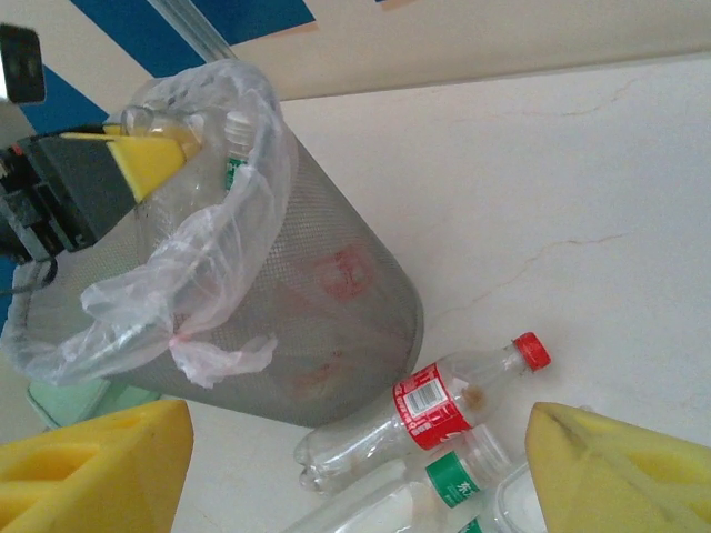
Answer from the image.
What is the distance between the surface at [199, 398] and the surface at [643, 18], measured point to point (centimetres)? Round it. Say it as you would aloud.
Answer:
Fifty-seven centimetres.
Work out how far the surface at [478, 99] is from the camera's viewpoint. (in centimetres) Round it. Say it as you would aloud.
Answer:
Fifty-nine centimetres.
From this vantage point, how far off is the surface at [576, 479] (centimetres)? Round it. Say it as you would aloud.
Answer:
Seven centimetres.
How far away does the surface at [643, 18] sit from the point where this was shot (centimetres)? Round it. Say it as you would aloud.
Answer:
Forty-six centimetres.
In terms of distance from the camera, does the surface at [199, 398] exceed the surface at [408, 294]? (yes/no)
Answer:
No.
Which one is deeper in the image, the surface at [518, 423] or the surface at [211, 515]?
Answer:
The surface at [211, 515].
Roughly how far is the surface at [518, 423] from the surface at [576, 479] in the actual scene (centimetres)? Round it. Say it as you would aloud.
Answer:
Thirty-two centimetres.
